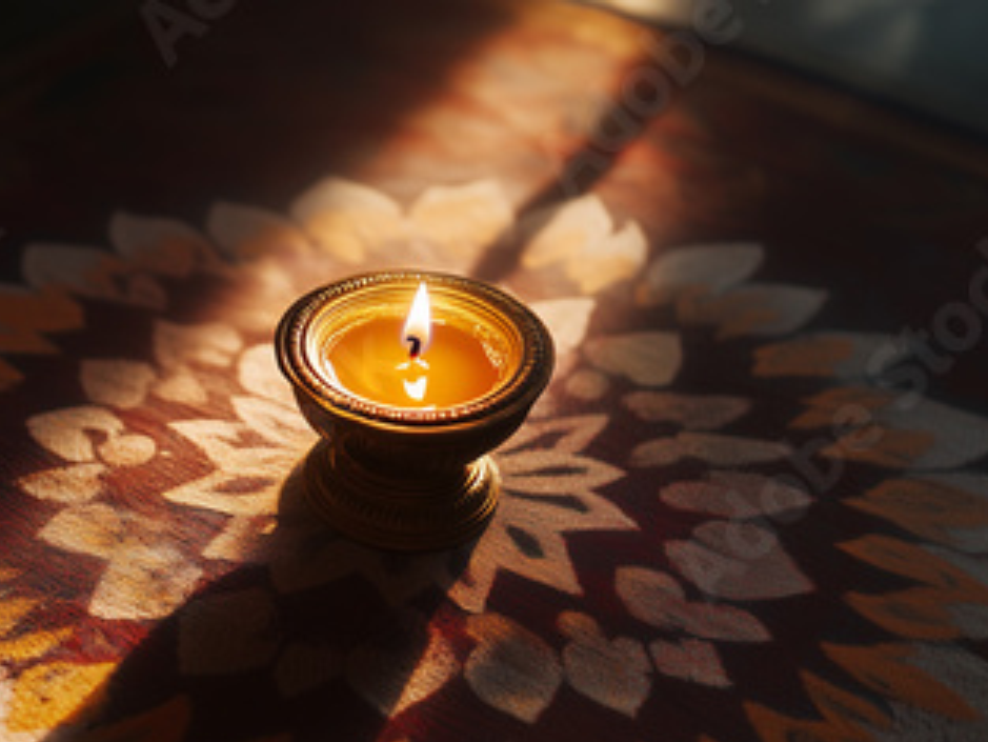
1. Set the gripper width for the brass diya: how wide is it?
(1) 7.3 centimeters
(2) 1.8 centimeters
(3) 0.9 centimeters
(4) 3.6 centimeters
1
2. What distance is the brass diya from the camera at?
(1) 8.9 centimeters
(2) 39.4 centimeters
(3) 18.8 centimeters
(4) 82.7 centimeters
2
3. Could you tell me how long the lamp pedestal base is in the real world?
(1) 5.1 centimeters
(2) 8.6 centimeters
1
